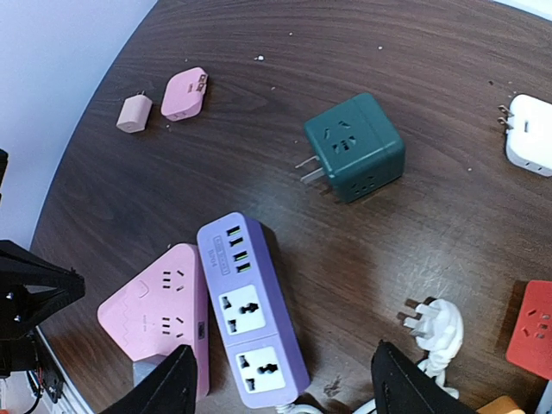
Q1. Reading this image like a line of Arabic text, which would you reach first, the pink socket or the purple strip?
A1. the purple strip

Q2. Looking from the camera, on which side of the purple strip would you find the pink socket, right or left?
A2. left

